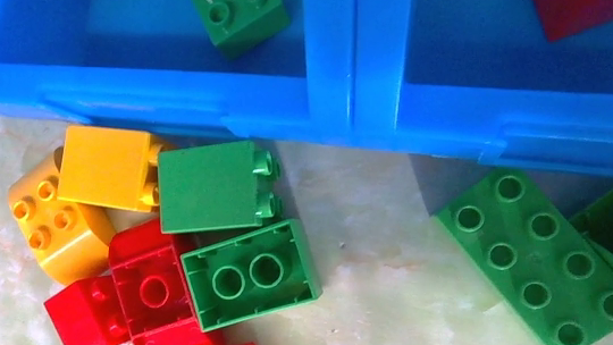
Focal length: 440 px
Report the depth value at the yellow brick seen at (x=109, y=170). Report lengths in cm. A rough figure will do. Don't use digits.
=> Eighteen centimetres
How far is the green brick seen at (x=540, y=263) from me, looking through this camera (cm)? A rough figure will do. Don't use digits.
=> Fifteen centimetres
Ignore everything else; how wide is the yellow brick seen at (x=109, y=170) (cm)? A rough figure will do. Don't use digits.
=> Four centimetres
How far is the green brick seen at (x=540, y=263) located from the yellow brick seen at (x=109, y=170) (cm)? A rough figure will do. Don't use digits.
=> Sixteen centimetres
